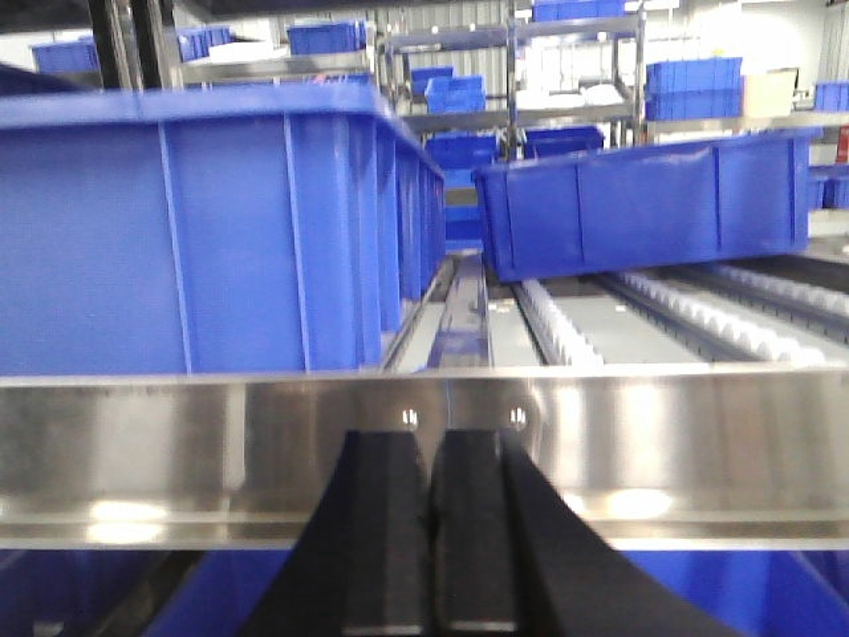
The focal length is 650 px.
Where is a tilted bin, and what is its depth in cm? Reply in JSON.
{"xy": [650, 205], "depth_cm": 96.1}
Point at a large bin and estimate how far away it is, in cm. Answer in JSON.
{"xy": [200, 226], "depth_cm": 35.3}
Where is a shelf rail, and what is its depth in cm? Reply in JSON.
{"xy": [200, 453], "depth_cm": 36.0}
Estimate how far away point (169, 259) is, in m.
0.36
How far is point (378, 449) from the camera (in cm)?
10.6
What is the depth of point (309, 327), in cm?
36.3
